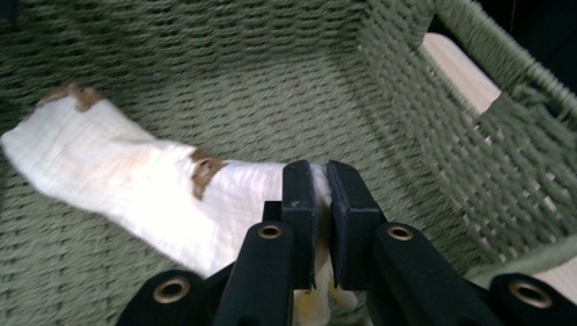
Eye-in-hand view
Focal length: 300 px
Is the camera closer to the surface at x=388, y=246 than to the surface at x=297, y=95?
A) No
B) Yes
B) Yes
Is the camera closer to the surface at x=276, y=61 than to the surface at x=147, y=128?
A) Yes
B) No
B) No
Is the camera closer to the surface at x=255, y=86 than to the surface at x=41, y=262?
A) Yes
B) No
B) No
